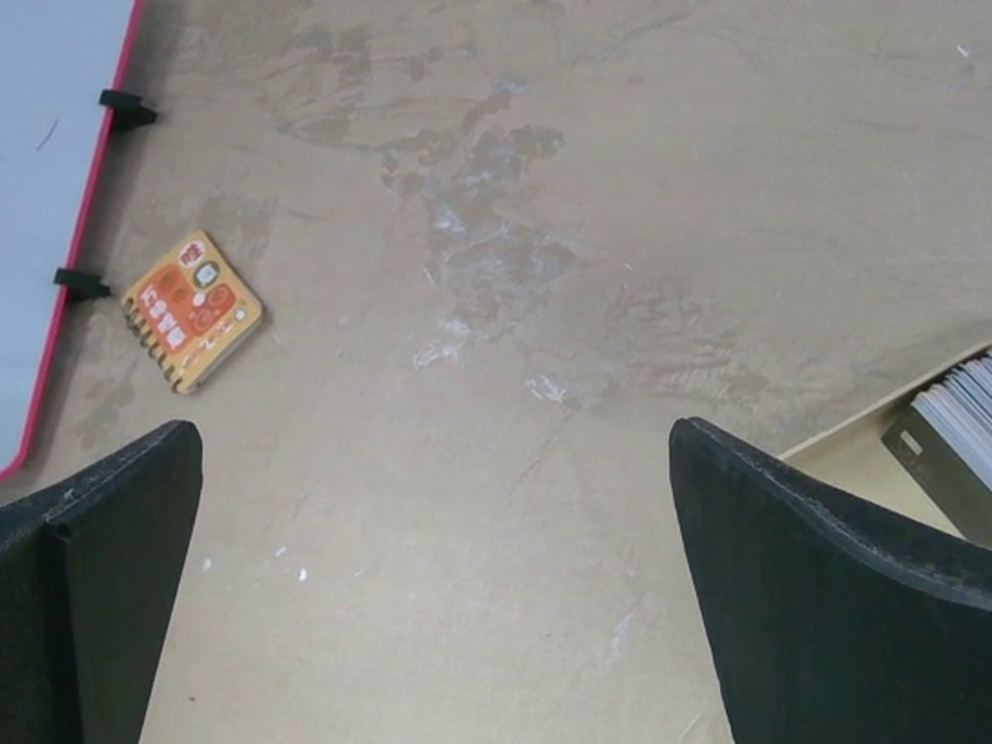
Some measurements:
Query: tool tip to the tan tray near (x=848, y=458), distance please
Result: 30cm
